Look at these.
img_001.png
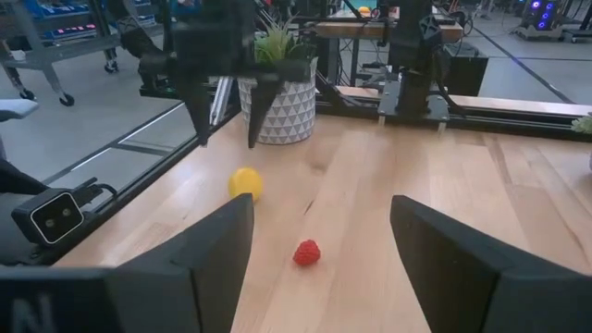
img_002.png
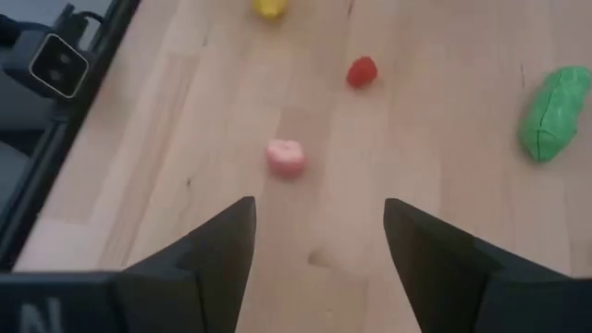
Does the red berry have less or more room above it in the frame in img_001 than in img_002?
more
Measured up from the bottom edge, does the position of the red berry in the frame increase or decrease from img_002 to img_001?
decrease
